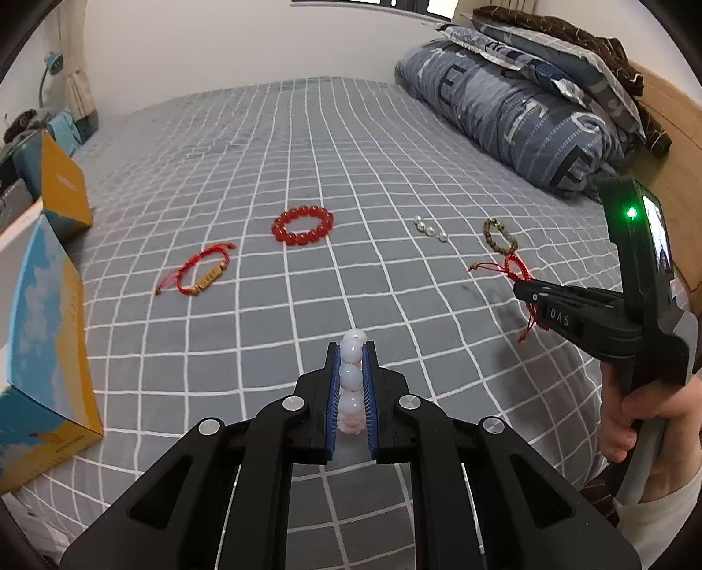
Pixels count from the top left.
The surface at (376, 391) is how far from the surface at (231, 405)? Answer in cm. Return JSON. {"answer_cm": 15.0}
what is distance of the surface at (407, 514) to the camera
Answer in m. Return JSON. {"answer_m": 0.130}
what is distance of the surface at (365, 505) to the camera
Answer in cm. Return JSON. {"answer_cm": 13.5}
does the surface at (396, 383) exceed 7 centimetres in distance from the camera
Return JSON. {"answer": true}
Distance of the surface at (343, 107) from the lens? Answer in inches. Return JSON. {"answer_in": 29.6}
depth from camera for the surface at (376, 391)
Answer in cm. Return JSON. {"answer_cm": 8.3}
